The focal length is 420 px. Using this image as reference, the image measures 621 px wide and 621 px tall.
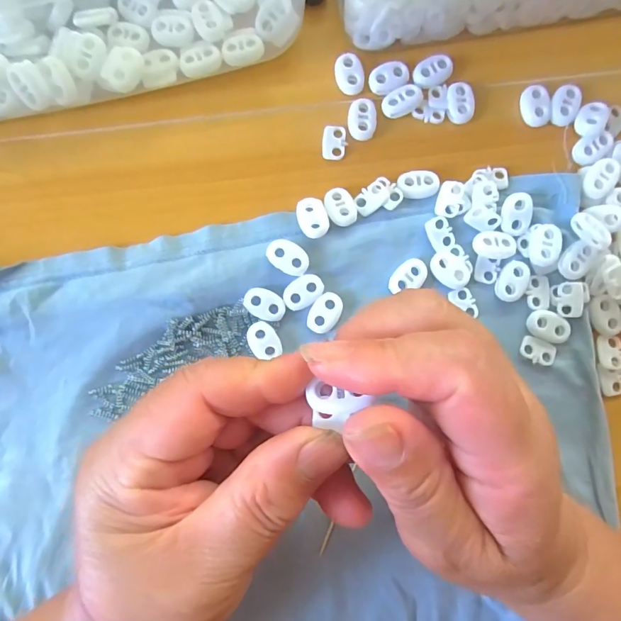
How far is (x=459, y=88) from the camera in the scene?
23.0cm

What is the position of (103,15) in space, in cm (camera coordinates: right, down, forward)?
(-10.8, -15.4, 22.0)

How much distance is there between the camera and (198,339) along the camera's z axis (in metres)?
0.222

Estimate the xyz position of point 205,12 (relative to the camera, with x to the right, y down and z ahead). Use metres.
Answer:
(-0.054, -0.153, 0.217)

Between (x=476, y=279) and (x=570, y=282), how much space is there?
0.154ft

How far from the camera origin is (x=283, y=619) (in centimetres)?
21.5

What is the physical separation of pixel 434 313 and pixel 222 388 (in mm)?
65

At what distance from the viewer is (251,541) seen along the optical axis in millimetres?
120

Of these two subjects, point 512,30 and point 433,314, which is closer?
point 433,314

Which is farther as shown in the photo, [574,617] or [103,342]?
[103,342]

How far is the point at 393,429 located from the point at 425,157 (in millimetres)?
173

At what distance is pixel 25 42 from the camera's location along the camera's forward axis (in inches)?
8.40

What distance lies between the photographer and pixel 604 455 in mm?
220

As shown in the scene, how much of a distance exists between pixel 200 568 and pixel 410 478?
0.064 metres

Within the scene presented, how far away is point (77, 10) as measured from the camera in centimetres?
21.7

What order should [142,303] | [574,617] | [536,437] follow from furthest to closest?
[142,303] > [574,617] > [536,437]

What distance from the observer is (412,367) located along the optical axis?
4.29 inches

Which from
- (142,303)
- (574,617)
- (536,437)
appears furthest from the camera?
(142,303)

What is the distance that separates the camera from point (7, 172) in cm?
23.0

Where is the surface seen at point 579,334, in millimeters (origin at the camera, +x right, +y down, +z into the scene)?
(142, 13, 222)

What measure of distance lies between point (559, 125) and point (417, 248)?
10.4 centimetres

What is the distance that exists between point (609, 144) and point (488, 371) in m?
0.199

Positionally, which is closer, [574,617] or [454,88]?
[574,617]
